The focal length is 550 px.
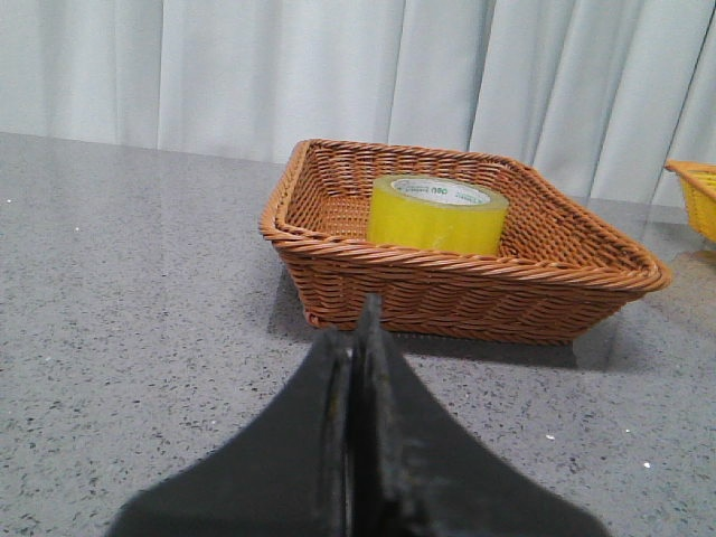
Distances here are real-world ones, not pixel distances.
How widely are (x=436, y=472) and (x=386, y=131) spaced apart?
72.4 cm

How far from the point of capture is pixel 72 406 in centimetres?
24.9

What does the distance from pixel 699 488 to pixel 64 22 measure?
0.800 meters

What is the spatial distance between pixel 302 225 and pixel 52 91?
51.9cm

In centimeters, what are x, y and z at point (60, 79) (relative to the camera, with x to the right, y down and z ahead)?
(-39.4, -21.6, 73.1)

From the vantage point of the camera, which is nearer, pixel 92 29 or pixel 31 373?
pixel 31 373

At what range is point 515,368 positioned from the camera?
0.324 meters

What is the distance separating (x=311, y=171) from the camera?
0.560 m

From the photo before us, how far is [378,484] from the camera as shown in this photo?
0.069 metres

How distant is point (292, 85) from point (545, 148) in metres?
0.365

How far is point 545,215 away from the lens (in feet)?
1.549

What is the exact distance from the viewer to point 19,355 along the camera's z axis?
11.04 inches

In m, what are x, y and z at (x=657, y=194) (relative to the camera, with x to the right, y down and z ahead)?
(0.435, -0.072, 0.807)

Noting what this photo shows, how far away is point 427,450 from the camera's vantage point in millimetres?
71

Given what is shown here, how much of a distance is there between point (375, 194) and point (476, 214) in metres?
0.083

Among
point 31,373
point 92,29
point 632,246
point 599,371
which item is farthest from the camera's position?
point 92,29

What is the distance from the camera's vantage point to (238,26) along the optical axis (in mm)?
710

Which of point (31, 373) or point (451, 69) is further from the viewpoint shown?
point (451, 69)

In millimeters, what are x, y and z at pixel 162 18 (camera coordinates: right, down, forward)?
(-248, -284, 699)

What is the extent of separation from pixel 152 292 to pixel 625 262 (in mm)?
306

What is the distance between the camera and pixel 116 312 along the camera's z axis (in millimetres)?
332

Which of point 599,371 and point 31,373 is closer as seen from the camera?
point 31,373

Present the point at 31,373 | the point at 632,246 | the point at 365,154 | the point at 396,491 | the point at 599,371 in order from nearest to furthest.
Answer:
the point at 396,491 < the point at 31,373 < the point at 599,371 < the point at 632,246 < the point at 365,154
